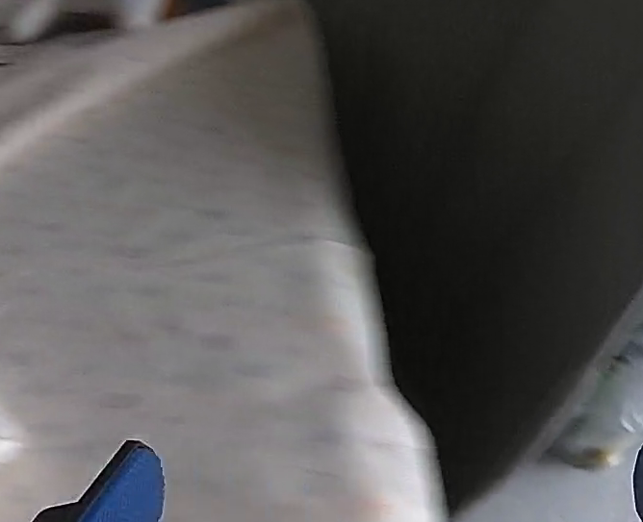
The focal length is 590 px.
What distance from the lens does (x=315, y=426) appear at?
222mm

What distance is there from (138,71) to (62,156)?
3.91 inches

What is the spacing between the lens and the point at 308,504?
0.197 metres

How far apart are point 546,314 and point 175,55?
33.5cm

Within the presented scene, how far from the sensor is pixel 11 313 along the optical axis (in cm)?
25.4

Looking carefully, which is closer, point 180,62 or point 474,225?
point 180,62

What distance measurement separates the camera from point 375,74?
54.0 cm

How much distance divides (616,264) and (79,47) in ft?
1.505

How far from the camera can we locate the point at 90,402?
22.3 cm

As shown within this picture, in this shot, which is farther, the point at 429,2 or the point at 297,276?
the point at 429,2

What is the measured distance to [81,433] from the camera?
0.695ft

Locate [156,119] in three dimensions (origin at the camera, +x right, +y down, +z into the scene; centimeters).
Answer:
(-11.4, -9.6, 38.6)

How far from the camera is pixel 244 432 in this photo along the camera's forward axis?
0.218 m

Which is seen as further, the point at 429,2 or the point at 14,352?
the point at 429,2

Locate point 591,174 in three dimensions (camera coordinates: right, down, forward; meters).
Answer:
(0.173, -0.058, 0.352)

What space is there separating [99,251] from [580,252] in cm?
28.3

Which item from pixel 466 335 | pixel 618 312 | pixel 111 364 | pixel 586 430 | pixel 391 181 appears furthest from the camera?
pixel 586 430

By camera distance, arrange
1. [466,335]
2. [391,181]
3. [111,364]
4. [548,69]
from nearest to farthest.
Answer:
[111,364], [548,69], [466,335], [391,181]

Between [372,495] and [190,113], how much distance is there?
0.286 m

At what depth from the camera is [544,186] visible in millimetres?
404

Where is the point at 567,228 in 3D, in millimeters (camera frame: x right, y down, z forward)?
(161, -22, 365)

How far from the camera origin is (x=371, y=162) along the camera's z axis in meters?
0.569

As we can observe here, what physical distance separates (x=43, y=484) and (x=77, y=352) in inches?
2.49
